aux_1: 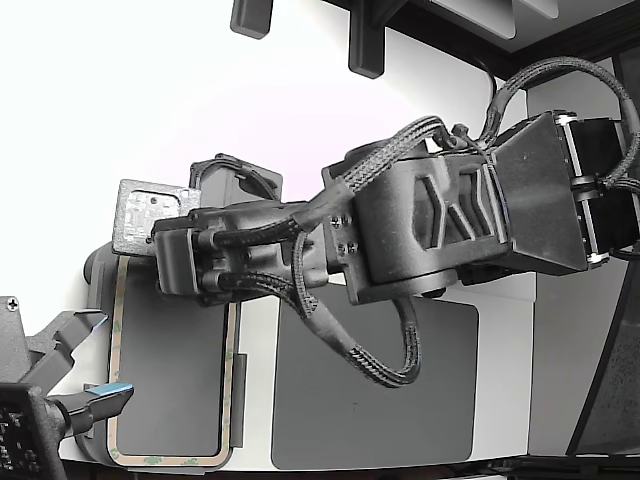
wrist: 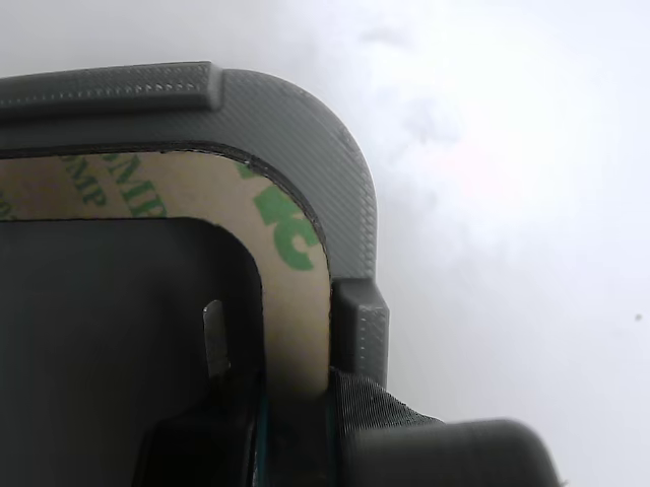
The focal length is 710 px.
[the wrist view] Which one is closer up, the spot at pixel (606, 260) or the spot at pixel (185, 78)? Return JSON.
{"answer": "spot at pixel (185, 78)"}
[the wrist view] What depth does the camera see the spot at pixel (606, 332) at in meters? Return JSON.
{"answer_m": 0.216}
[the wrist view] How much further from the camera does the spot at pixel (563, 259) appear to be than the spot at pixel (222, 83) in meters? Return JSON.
{"answer_m": 0.072}
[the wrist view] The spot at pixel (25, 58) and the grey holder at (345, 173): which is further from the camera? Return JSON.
{"answer": "spot at pixel (25, 58)"}
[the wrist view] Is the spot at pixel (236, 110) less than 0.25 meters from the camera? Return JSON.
{"answer": true}
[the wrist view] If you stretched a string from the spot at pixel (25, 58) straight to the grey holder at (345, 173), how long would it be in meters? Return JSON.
{"answer_m": 0.117}
